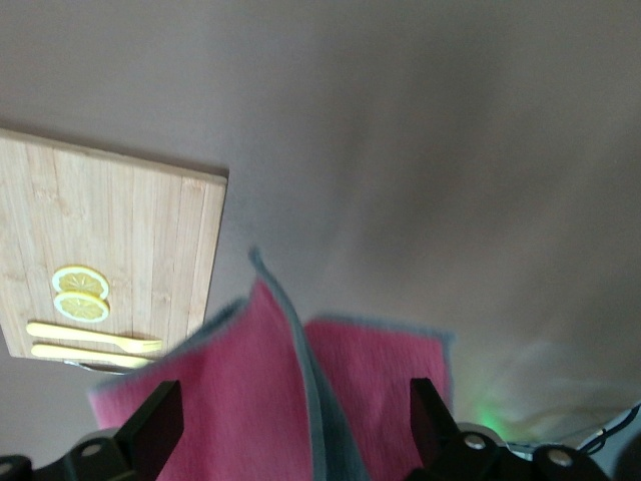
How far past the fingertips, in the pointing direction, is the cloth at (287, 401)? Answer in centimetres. Approx. 0.6cm.
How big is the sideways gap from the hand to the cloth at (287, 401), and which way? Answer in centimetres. Left by 0.5cm.
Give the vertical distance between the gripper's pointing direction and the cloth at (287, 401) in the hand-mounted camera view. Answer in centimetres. Down by 1.2cm.
